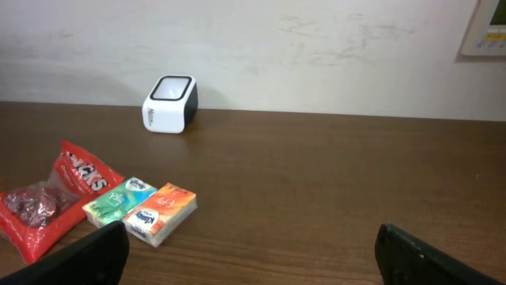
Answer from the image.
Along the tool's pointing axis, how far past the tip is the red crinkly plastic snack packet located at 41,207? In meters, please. Roughly 0.16 m.
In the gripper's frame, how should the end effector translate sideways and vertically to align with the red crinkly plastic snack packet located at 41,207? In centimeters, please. Left by 24 cm and down by 12 cm.
